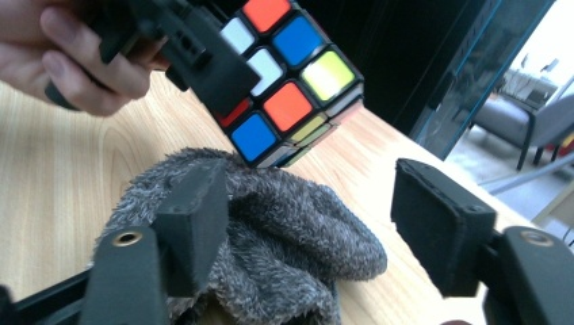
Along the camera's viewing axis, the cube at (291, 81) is 114 mm out.
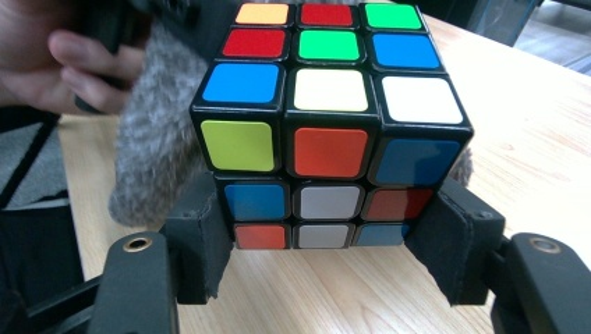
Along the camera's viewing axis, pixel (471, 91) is 361 mm out.
